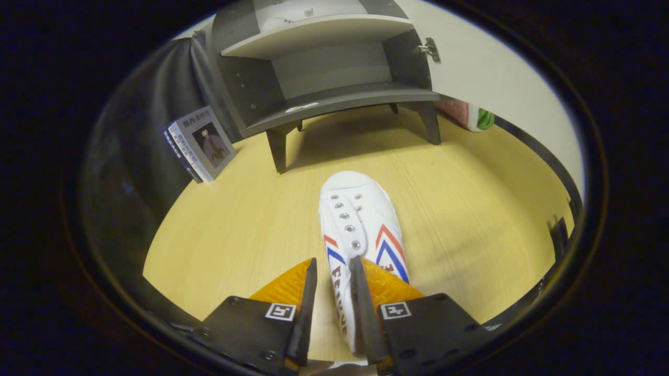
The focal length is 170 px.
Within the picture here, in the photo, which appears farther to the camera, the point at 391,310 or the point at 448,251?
the point at 448,251

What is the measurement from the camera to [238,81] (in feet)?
0.64

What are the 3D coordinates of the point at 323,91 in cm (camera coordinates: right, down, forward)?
(-4.2, -32.9, 39.0)

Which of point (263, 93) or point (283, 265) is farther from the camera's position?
point (263, 93)

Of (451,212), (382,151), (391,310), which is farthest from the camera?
(382,151)

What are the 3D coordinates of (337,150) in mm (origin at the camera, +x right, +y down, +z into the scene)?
(-4, -107, 352)

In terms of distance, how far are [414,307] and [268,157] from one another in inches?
17.65

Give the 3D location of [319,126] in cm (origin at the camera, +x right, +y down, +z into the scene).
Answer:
(-6.0, -23.6, 47.6)

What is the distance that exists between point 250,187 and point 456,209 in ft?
1.24

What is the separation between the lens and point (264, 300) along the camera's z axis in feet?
0.25

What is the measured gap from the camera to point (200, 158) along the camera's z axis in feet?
1.19

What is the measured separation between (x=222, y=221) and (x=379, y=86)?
473 millimetres

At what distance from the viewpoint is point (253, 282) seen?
7.13 inches

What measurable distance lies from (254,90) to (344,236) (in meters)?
0.36

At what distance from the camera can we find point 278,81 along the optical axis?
0.38 metres

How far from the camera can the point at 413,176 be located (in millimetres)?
257

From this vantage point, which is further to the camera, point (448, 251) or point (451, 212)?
point (451, 212)

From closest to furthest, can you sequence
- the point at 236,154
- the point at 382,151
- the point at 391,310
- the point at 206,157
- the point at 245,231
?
the point at 391,310, the point at 245,231, the point at 382,151, the point at 206,157, the point at 236,154

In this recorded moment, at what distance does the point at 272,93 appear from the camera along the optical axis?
339mm

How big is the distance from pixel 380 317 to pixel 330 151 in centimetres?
34.4

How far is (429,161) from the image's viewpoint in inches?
10.79

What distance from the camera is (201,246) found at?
0.782ft

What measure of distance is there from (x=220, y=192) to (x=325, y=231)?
0.34m
